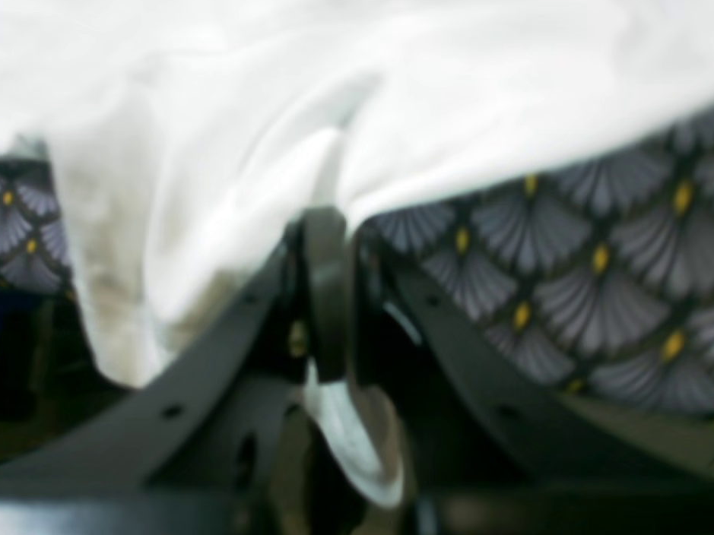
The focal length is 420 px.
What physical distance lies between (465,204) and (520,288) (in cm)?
3.0

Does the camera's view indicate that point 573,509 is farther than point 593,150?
No

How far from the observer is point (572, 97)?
0.114 m

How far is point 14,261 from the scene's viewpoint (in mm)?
176

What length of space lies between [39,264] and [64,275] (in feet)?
0.049

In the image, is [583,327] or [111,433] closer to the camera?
[111,433]

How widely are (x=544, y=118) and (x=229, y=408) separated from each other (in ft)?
0.350

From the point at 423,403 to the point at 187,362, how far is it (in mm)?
42

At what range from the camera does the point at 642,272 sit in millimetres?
119

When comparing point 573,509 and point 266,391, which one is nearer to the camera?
point 573,509

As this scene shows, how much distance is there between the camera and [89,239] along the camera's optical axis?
0.418 ft

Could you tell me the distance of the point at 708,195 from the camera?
0.383 feet

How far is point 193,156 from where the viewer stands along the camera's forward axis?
129mm

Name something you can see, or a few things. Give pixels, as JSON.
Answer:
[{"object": "cloth", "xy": [314, 71]}]

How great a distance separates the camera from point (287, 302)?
89 millimetres

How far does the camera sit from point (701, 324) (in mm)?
115

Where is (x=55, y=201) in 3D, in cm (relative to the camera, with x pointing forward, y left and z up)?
(17.2, 12.8, 2.8)

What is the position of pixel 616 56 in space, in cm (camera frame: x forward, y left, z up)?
(11.5, -7.1, 5.8)
